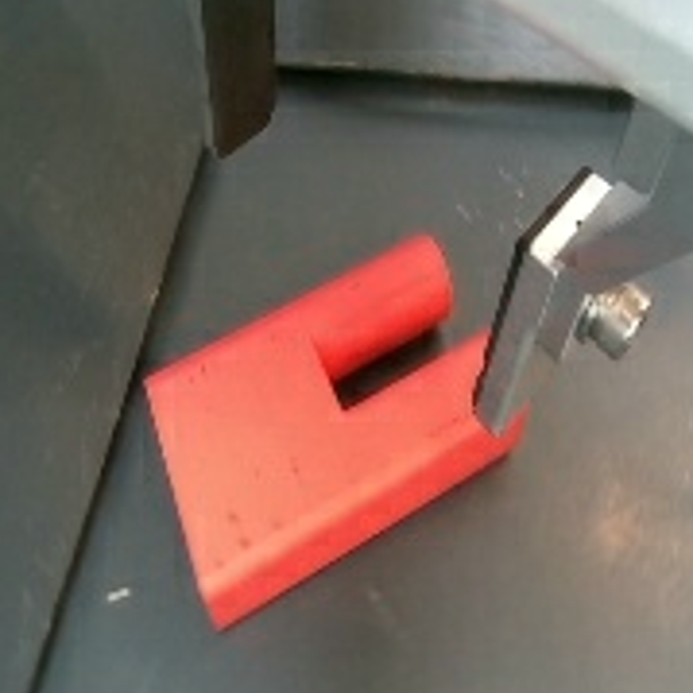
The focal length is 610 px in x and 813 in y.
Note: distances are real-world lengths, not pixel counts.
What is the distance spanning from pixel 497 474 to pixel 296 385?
0.067m

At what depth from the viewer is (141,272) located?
0.214 meters

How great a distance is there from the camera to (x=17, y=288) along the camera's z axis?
17.8 centimetres

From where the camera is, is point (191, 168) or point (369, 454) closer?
point (369, 454)

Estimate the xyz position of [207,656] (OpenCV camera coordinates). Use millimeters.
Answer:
(-39, 66, 168)

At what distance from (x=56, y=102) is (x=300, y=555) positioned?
0.142m

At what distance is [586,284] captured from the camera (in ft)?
0.363

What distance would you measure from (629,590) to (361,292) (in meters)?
0.103

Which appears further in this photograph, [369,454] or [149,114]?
[149,114]

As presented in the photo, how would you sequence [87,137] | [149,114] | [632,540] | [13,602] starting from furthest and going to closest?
1. [149,114]
2. [87,137]
3. [632,540]
4. [13,602]

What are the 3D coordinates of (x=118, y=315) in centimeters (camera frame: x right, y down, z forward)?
(-7.8, -0.8, 20.3)

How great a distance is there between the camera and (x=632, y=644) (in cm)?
16.9

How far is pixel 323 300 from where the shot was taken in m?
0.195

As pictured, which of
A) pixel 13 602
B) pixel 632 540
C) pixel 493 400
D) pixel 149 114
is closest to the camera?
pixel 493 400

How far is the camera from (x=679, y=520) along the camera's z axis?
18.5cm

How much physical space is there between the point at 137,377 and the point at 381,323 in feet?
0.285

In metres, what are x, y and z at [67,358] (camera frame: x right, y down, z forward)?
(-0.087, 0.003, 0.186)

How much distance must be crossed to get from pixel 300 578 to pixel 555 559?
0.075 metres

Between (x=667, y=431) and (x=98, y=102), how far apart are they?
0.213m

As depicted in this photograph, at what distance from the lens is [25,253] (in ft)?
0.599

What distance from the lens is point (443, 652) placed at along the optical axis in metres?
0.168

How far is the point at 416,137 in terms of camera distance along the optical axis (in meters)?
0.265

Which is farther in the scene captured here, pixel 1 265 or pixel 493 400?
pixel 1 265
